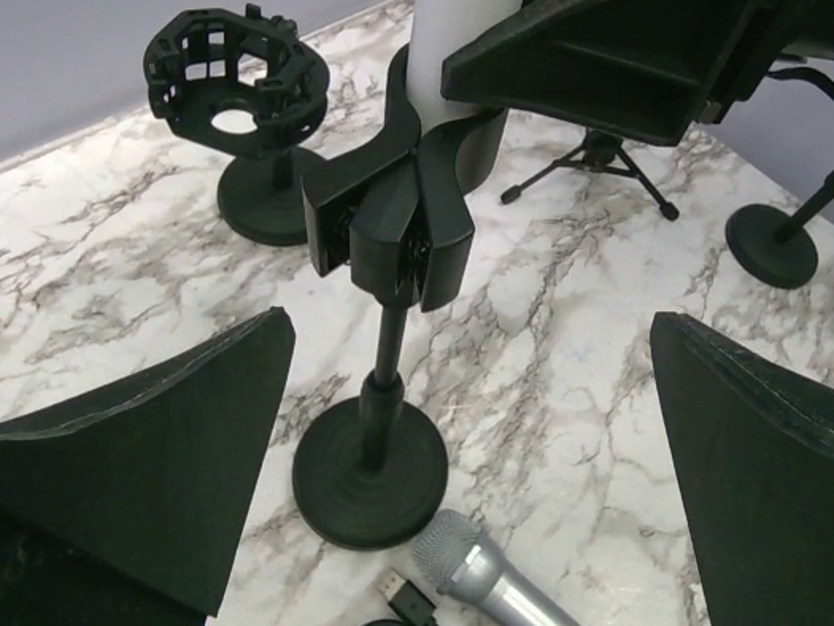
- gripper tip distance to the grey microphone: 30.1 centimetres
